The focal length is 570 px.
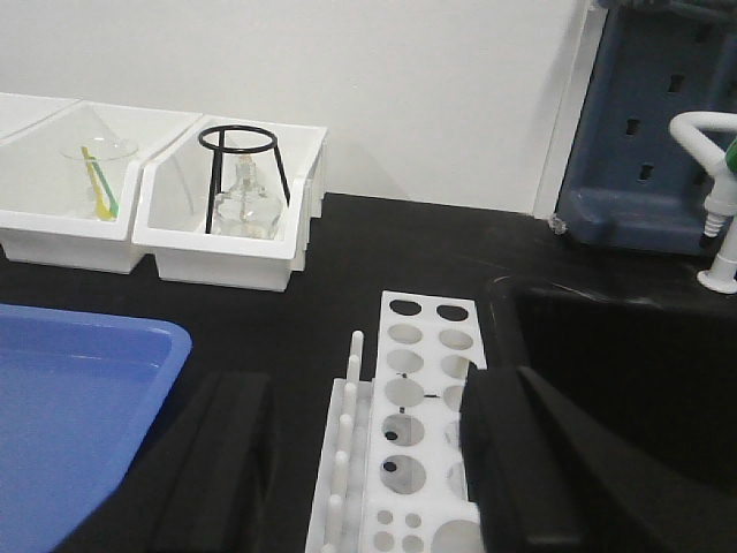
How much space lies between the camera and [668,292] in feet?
2.10

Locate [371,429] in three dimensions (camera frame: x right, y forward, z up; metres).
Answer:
(0.003, 0.307, -0.091)

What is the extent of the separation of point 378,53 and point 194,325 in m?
0.41

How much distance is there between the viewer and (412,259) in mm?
663

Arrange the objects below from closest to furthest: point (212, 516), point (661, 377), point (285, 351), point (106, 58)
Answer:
1. point (212, 516)
2. point (285, 351)
3. point (661, 377)
4. point (106, 58)

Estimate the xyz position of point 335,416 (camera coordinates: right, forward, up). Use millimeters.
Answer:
(-22, 433, -119)

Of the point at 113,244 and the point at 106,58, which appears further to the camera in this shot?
the point at 106,58

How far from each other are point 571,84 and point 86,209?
59.4 centimetres

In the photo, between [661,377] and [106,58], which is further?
[106,58]

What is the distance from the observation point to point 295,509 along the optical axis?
36.8 cm

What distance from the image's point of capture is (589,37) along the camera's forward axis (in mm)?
676

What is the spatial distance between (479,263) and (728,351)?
0.918 feet

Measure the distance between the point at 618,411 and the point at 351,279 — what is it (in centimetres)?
30.8

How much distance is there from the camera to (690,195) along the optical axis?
0.73 m

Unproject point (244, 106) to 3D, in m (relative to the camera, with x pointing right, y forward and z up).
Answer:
(-0.161, 0.765, 0.206)

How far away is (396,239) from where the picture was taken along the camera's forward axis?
0.71 metres

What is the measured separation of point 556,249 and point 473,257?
113 millimetres

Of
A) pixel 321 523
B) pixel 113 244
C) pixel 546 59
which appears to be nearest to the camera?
pixel 321 523

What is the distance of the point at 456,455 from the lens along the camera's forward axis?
0.966 ft

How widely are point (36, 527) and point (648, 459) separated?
374 millimetres

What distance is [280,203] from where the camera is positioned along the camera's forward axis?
0.64 meters

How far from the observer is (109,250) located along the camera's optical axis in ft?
1.87

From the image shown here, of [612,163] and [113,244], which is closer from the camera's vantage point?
[113,244]
